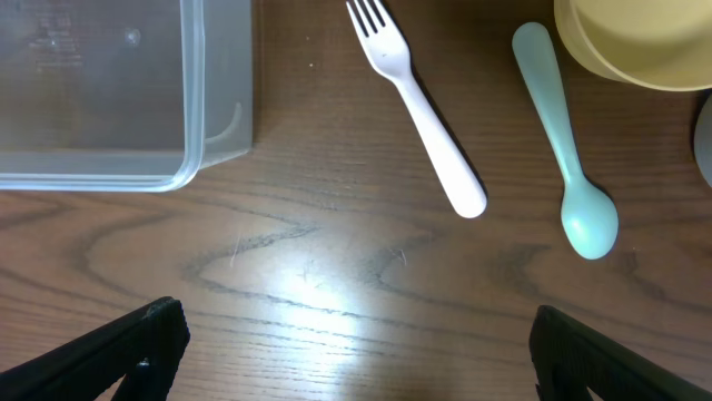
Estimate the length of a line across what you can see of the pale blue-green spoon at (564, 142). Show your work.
Physical span ≈ 15.7 cm
Edges: (525, 25), (602, 255)
Apparent span = sqrt((602 - 525)^2 + (255 - 25)^2) = 243 px
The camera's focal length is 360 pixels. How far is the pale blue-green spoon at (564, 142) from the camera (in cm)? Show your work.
Depth = focal length * physical span / apparent span = 360 * 15.7 / 243 = 23.3 cm
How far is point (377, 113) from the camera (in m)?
0.243
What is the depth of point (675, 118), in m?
0.225
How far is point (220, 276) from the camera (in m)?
0.277
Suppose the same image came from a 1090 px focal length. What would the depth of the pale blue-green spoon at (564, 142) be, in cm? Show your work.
Depth = focal length * physical span / apparent span = 1090 * 15.7 / 243 = 70.4 cm
